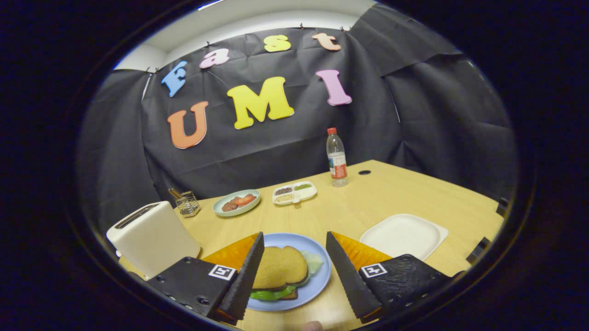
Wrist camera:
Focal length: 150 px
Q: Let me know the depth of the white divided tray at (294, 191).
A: 53.7 centimetres
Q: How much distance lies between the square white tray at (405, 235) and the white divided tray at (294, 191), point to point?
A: 40.9 centimetres
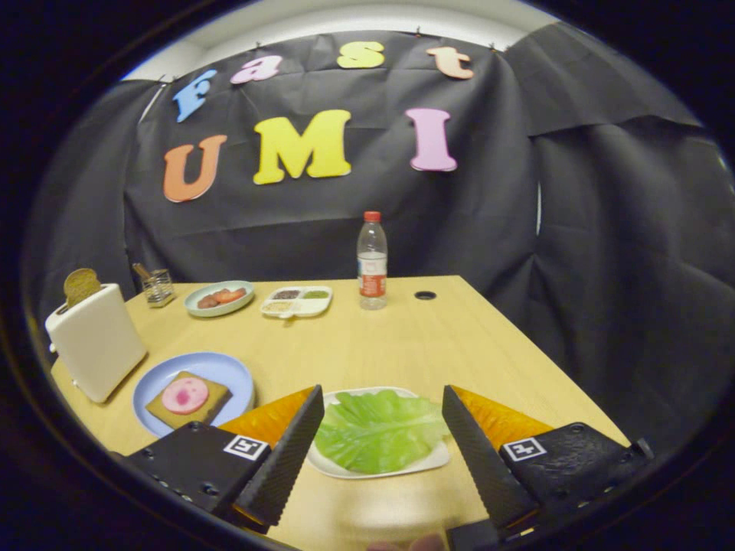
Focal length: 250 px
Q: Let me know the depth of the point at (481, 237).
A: 85.6 centimetres
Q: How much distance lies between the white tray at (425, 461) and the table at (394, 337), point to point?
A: 25.5 centimetres
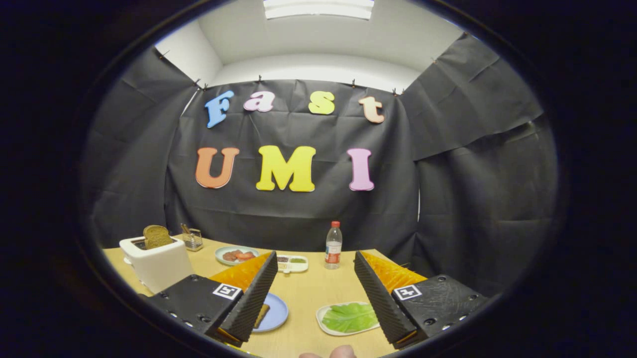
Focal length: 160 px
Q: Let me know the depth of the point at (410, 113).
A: 106.2 centimetres
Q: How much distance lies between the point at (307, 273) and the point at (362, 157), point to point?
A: 84.1 centimetres
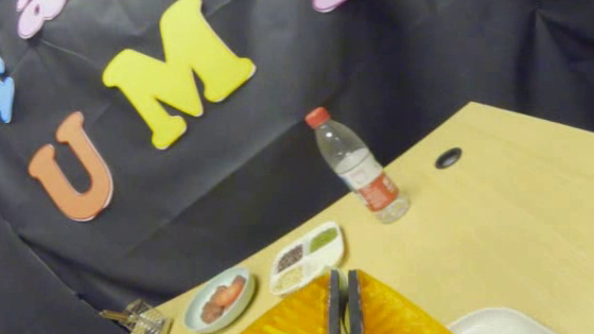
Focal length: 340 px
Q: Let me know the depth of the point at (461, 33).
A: 74.2 centimetres
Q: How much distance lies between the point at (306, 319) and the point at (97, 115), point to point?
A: 95.8 centimetres
